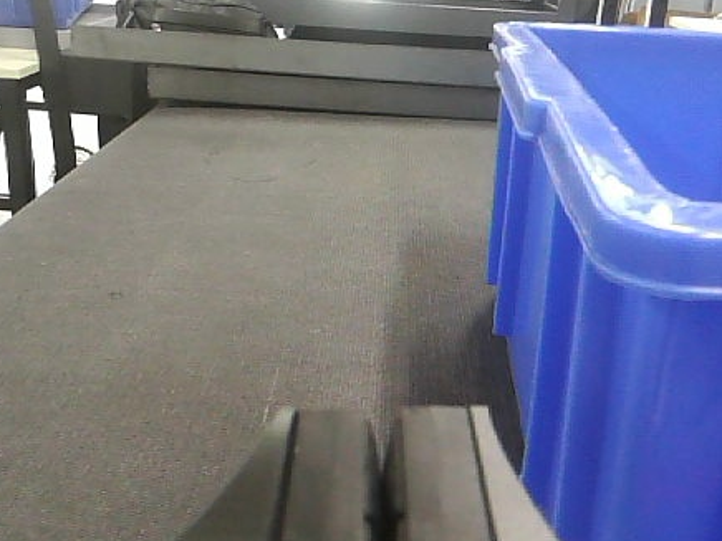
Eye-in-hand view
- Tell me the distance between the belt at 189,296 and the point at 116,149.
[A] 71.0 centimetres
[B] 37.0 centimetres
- B
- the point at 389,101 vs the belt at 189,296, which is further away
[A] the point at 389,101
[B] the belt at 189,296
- A
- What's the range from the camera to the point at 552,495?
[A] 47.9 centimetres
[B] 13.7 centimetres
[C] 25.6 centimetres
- C
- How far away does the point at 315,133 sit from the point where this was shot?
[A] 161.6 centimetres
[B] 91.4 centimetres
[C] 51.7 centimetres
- B
